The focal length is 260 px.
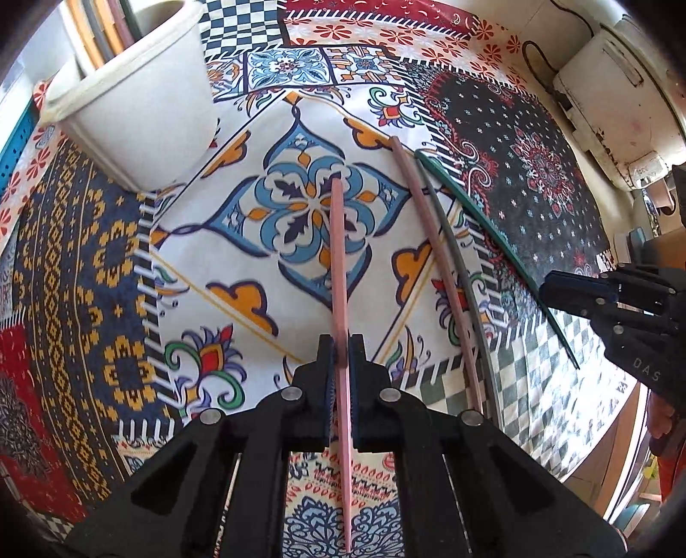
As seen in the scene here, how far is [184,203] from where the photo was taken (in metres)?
0.128

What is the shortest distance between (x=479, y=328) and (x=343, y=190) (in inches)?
4.47

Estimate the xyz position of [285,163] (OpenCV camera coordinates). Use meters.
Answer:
(-0.034, -0.066, 0.143)

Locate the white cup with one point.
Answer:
(137, 112)

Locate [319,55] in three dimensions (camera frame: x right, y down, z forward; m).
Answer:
(-0.021, -0.193, 0.170)

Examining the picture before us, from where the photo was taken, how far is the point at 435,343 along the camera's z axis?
13.9 centimetres

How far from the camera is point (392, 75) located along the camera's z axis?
0.177 meters

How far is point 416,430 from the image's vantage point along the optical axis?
0.206 feet

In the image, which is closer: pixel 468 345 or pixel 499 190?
pixel 468 345

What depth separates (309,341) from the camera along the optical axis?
5.02 inches

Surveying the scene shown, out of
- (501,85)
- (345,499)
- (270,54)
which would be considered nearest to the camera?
(345,499)

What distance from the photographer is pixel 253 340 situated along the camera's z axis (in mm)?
122

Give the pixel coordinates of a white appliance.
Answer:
(621, 107)

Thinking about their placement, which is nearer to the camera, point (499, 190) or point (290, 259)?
point (290, 259)

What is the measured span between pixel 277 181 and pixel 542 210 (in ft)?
0.714

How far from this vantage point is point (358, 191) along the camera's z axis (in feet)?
0.486

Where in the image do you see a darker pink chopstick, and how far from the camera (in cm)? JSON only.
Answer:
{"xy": [441, 256], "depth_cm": 14.3}

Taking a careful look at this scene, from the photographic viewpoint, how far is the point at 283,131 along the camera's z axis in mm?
147

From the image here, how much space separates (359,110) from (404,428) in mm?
189

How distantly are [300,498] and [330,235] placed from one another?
151 millimetres

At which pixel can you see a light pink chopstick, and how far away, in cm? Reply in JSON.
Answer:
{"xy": [338, 257], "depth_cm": 13.5}

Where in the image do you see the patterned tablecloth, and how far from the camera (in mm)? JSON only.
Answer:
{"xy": [257, 142], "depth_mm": 143}
